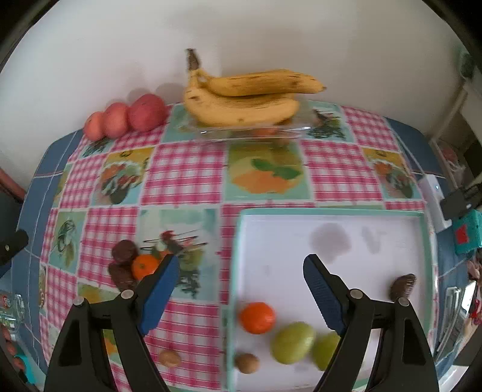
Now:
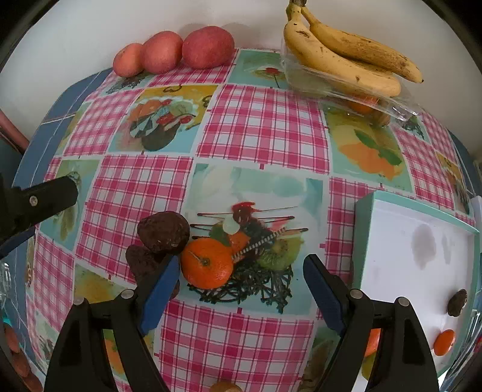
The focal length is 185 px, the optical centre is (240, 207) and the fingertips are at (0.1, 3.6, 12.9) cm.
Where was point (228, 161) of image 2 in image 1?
[157, 206]
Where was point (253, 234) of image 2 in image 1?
[173, 250]
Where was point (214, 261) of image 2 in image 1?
[146, 265]
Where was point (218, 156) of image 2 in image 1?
[152, 203]
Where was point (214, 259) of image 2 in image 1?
[147, 264]
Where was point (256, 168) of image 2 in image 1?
[173, 208]
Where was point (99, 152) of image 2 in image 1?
[84, 206]
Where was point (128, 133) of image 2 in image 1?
[101, 191]
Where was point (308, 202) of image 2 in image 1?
[207, 225]
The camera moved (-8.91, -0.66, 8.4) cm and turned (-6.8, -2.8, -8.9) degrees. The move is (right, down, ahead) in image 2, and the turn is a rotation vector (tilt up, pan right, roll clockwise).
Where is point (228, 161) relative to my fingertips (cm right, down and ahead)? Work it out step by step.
Same point in image 1: (157, 206)
Lens distortion: too large to triangulate
Depth ≈ 15.9 cm
Right of the camera = (x - centre x) × depth / focal length = (228 - 240) × 15.9 / 185 = -1.0 cm
Down from the camera = (y - centre y) × depth / focal length = (161 - 207) × 15.9 / 185 = -4.0 cm
From the fingertips = (right, down, depth) - fingertips = (-1.0, -4.0, 15.9) - (0.1, 3.6, 12.9) = (-1.1, -7.6, 3.0) cm
Would the fingertips close on that exact spot? no
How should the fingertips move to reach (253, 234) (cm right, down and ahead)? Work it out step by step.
Same point in image 1: (173, 250)
Lens distortion: too large to triangulate
Depth ≈ 14.4 cm
Right of the camera = (x - centre x) × depth / focal length = (253 - 240) × 14.4 / 185 = 1.0 cm
Down from the camera = (y - centre y) × depth / focal length = (234 - 207) × 14.4 / 185 = 2.1 cm
From the fingertips = (right, down, depth) - fingertips = (1.0, 2.1, 14.4) - (0.1, 3.6, 12.9) = (0.9, -1.5, 1.5) cm
Would the fingertips close on that exact spot? no
